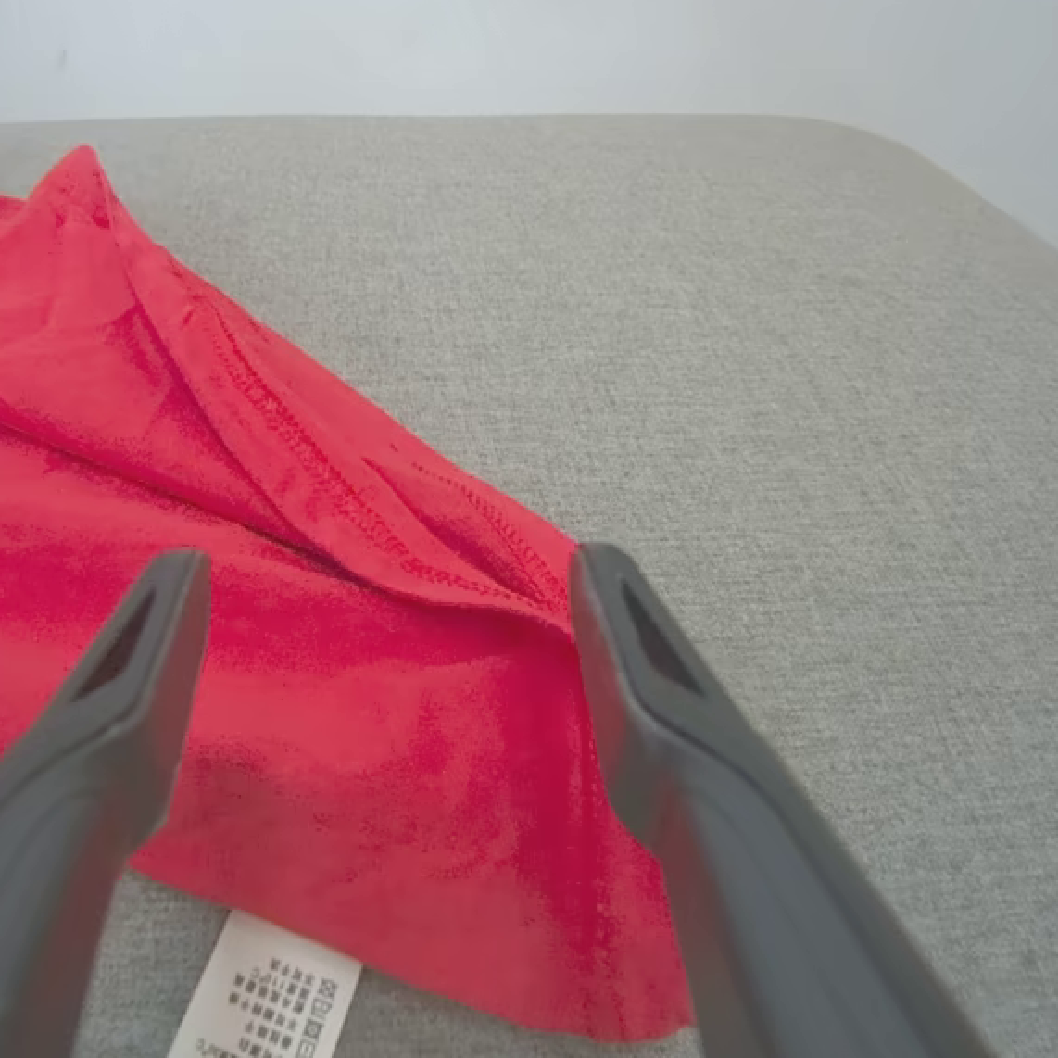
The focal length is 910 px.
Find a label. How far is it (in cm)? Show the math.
Pixel: (264, 1018)
Endpoints: (195, 990), (334, 1048)
Size in the image = √((334 − 195)² + (1048 − 990)²) = 151 px
Real size ≈ 2.6 cm
Distance = focal length × real size / size in the image = 910 × 2.6 / 151 = 15.7 cm
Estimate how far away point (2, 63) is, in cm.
59.0
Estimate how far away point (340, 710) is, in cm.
18.7
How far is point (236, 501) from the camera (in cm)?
22.0
